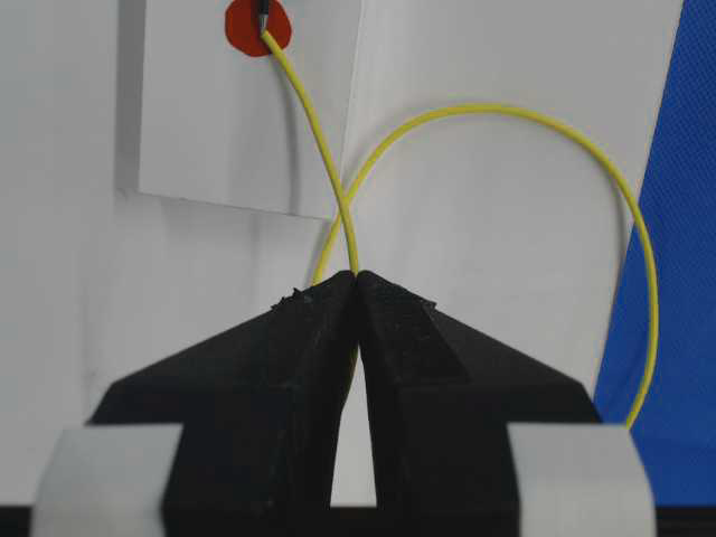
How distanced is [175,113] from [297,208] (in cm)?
4.1

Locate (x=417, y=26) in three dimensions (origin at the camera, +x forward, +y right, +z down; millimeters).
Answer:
(204, 21, -68)

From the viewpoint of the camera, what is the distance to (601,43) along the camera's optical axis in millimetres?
205

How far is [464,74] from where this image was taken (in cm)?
20.8

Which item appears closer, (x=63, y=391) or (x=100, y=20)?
(x=100, y=20)

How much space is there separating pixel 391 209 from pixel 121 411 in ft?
0.508

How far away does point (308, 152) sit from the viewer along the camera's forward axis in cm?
19.3

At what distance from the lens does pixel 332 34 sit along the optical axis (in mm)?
183

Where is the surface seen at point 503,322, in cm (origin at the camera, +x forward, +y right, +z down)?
(22.9, 5.1, 1.9)

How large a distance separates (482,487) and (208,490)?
24 mm

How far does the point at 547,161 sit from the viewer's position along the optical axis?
215mm

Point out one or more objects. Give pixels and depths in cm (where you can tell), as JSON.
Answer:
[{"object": "white board", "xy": [503, 224], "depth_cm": 22.0}, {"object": "dark point", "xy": [260, 17]}]

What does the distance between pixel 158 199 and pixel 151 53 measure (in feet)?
0.160

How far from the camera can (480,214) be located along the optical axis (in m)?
0.219

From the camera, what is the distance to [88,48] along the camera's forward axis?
0.678ft

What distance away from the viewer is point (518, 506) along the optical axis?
6.2 cm

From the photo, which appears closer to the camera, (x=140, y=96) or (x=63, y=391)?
(x=140, y=96)

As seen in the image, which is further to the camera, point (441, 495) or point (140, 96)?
point (140, 96)
